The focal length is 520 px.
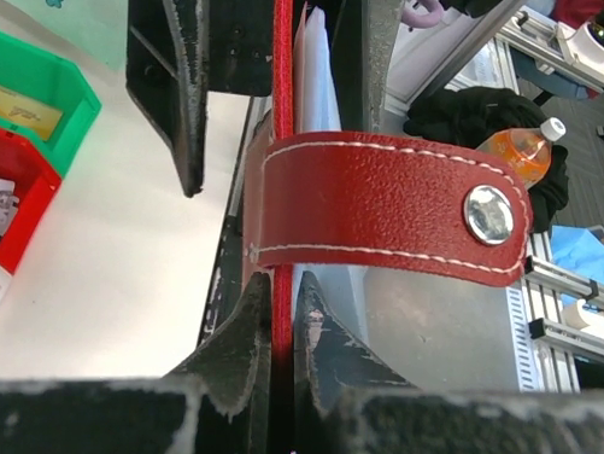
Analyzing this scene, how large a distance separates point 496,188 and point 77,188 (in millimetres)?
587

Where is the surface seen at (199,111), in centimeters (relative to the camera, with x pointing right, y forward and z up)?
(-3.0, 15.3, 3.4)

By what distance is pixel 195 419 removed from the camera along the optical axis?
38mm

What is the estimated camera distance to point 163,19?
185 millimetres

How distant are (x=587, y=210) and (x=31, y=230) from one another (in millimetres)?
2936

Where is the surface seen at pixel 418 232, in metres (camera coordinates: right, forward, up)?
(0.019, 0.086, -0.001)

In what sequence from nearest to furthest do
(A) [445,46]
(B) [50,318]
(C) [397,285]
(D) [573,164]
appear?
1. (B) [50,318]
2. (C) [397,285]
3. (A) [445,46]
4. (D) [573,164]

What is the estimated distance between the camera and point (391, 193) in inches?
3.41

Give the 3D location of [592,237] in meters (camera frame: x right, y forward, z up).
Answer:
(1.250, 2.261, -0.043)

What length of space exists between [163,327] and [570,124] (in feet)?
11.002

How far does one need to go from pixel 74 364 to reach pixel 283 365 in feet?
1.571

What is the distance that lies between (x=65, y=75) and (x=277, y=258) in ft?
1.936

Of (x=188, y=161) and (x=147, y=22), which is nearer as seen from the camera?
(x=188, y=161)

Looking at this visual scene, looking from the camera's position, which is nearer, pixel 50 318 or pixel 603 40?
pixel 50 318

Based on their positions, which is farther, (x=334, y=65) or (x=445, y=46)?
(x=445, y=46)

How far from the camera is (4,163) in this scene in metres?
0.531

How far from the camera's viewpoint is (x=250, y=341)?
0.096 meters

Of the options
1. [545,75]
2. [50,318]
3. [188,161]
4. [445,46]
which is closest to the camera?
[188,161]

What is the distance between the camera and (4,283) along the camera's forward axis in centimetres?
48.2

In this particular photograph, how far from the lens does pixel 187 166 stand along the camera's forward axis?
0.151 metres

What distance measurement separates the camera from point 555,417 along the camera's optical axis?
0.034 m

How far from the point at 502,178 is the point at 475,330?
73.5 centimetres

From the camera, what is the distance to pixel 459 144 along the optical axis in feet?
2.877
